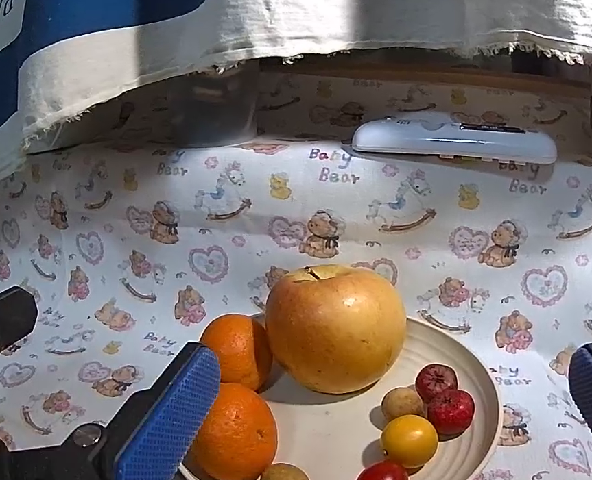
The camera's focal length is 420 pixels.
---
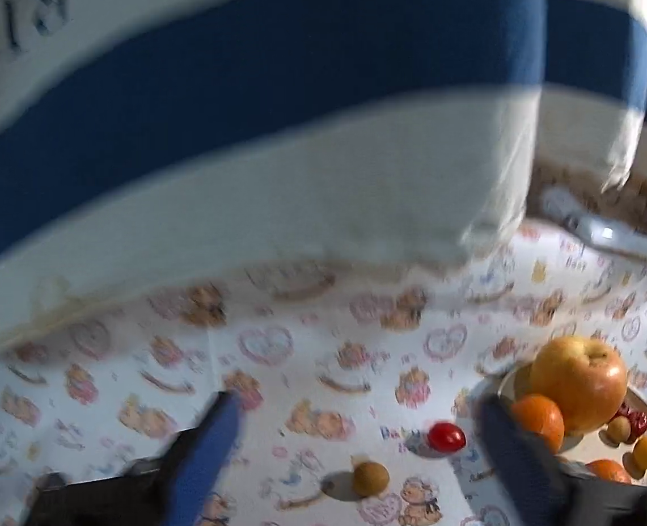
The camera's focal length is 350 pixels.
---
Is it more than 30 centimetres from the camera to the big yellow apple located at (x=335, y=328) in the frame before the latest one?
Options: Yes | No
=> No
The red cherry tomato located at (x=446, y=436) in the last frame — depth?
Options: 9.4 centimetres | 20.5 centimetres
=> 20.5 centimetres
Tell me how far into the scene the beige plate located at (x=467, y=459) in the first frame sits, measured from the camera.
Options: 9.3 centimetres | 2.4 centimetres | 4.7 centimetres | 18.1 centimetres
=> 18.1 centimetres
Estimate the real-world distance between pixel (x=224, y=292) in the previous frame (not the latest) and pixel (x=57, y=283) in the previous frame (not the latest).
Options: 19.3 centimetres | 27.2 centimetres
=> 19.3 centimetres
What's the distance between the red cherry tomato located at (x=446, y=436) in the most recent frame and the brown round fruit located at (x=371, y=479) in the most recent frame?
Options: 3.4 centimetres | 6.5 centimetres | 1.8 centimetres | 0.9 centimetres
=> 6.5 centimetres
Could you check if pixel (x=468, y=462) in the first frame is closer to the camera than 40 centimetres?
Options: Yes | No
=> Yes
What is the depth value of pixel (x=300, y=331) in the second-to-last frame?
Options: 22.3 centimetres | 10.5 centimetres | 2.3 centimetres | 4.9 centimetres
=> 22.3 centimetres
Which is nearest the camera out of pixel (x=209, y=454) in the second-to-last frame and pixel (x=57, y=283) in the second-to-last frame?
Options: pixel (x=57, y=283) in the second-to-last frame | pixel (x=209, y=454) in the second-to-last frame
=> pixel (x=209, y=454) in the second-to-last frame
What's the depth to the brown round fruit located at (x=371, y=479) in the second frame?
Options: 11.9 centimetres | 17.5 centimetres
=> 17.5 centimetres
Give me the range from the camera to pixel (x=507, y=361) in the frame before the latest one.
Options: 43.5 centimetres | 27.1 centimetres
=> 27.1 centimetres
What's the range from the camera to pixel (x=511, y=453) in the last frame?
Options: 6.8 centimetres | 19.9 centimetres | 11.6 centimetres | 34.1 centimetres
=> 6.8 centimetres
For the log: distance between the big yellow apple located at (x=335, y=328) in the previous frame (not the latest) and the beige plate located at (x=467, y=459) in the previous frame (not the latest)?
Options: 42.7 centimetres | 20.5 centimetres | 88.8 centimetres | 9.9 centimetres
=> 9.9 centimetres
